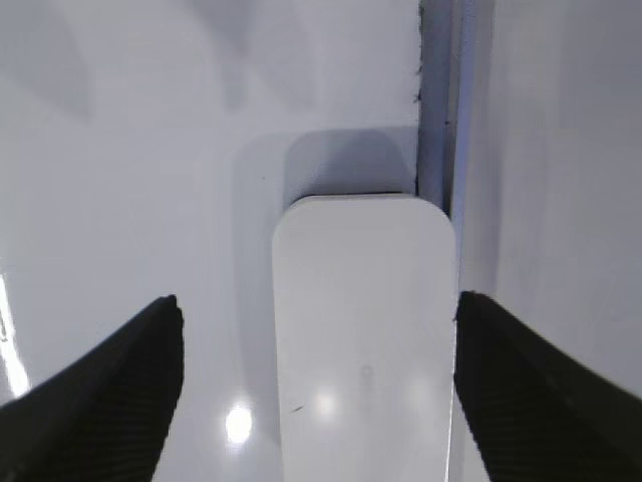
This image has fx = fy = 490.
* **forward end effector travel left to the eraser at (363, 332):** 0.043 m
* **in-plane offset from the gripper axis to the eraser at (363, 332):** right by 0.017 m; down by 0.035 m
